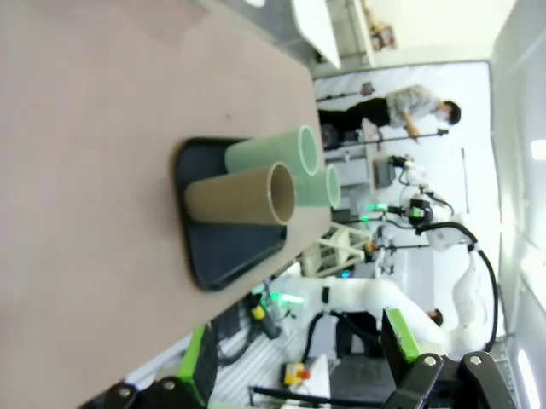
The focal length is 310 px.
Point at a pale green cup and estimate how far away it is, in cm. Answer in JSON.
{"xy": [293, 148], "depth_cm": 49.5}
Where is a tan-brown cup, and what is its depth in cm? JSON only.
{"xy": [254, 196], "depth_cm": 39.9}
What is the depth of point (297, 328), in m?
1.063
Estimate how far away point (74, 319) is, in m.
0.292
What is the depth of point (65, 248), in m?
0.294
